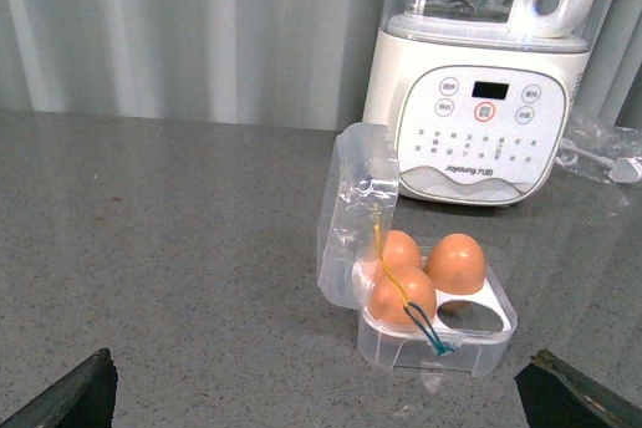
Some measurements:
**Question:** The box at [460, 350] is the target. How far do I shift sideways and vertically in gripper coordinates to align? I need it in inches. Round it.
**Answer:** right by 4in / down by 5in

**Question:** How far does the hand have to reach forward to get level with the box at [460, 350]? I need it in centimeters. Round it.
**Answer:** 17cm

